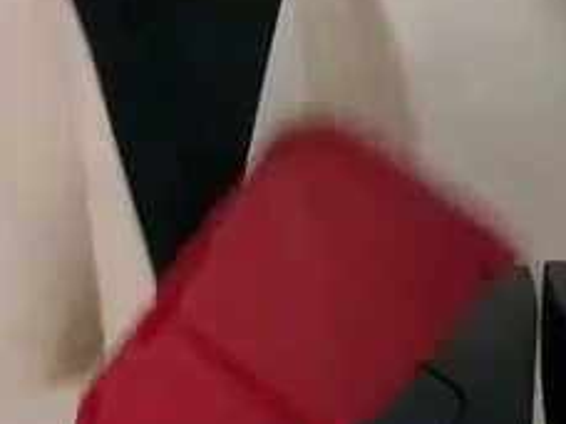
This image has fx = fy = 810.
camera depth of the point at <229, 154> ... 0.138 meters
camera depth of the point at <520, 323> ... 0.082 meters
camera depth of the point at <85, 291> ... 0.232 meters
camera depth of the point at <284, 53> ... 0.222 meters
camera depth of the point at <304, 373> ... 0.116 meters
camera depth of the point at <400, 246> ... 0.115 meters
